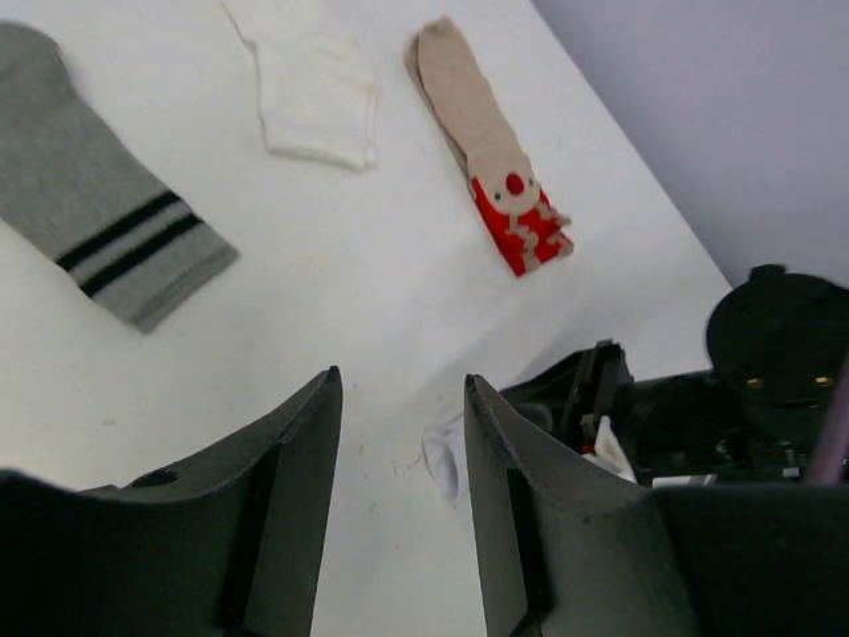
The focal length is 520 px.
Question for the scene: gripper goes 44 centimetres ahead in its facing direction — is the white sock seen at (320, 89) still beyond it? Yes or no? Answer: No
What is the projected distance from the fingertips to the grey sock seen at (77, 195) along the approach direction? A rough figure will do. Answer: 16 centimetres
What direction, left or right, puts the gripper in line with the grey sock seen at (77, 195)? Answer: Left
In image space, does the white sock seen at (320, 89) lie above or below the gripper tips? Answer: Above
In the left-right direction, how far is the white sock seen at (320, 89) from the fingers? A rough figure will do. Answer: 8 centimetres left
